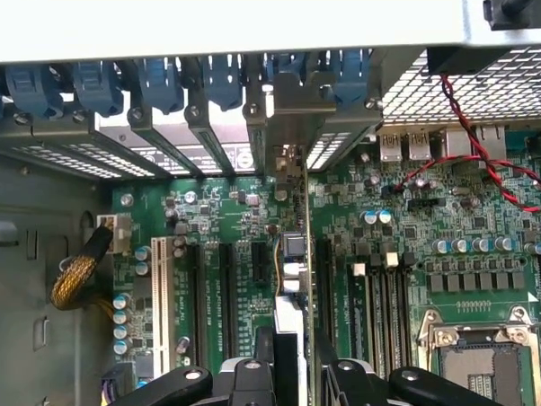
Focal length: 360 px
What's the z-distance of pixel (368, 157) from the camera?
around 8.7 in

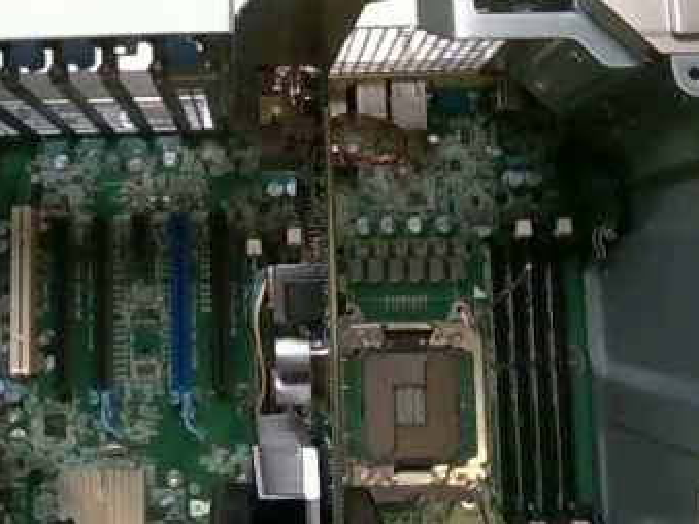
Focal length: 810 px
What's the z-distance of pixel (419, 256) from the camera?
around 16.9 in

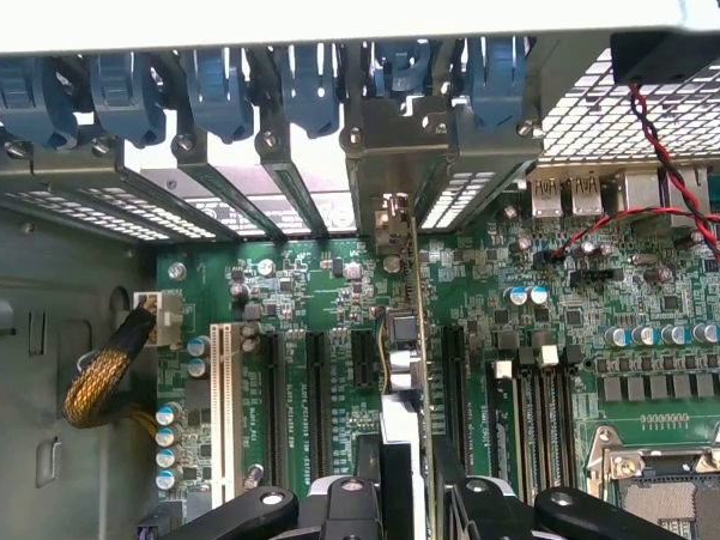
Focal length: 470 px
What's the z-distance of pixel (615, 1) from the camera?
around 2.8 in

